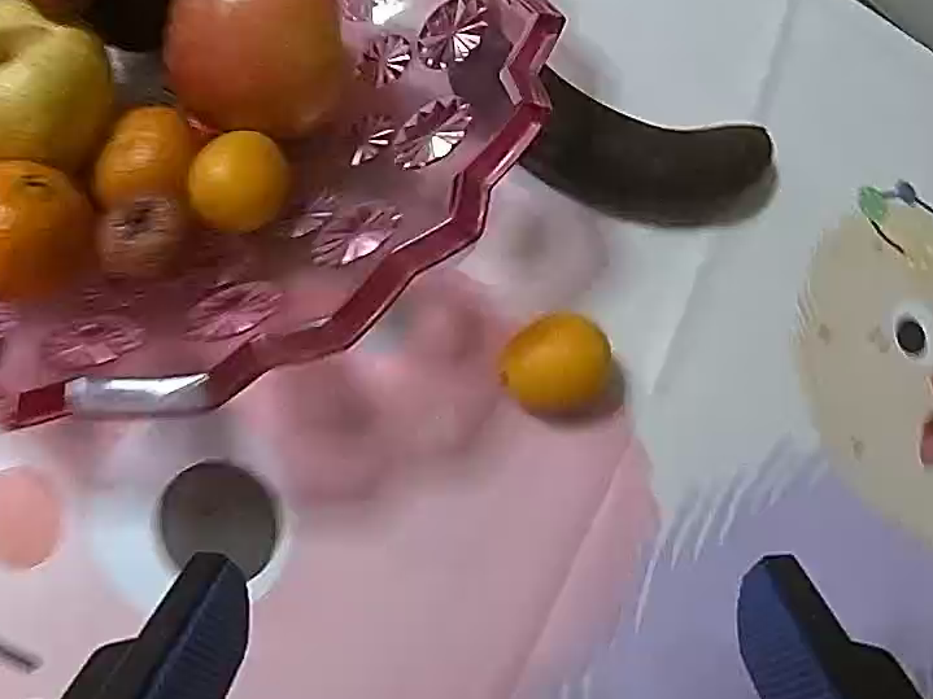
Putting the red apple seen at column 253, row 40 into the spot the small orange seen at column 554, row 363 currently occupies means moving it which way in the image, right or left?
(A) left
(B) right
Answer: B
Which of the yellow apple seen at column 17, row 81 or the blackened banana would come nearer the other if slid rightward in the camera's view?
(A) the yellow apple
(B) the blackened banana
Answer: A
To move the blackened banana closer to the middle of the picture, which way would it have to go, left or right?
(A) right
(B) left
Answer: B
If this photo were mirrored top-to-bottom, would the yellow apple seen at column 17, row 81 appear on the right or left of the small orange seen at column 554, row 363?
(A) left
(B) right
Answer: A
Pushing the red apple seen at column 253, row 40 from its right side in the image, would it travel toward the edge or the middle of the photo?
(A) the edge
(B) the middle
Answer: A
